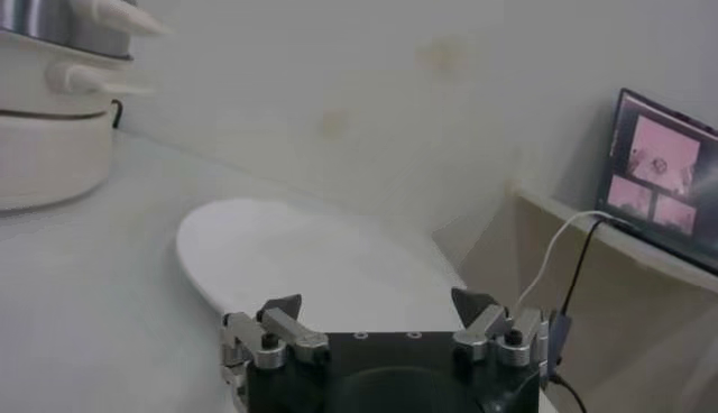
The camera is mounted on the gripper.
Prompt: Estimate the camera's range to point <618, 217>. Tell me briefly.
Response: 70.4 cm.

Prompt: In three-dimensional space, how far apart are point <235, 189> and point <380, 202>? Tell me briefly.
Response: Estimated: 28.6 cm.

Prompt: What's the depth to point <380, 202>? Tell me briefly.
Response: Its depth is about 74.1 cm.

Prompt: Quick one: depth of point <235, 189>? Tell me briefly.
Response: 58.6 cm, roughly.

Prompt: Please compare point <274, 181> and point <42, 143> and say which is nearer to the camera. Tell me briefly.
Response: That would be point <42, 143>.

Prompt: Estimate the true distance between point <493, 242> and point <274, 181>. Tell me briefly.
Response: Straight line: 47.8 cm.

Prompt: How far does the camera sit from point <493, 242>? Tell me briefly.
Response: About 80.1 cm from the camera.

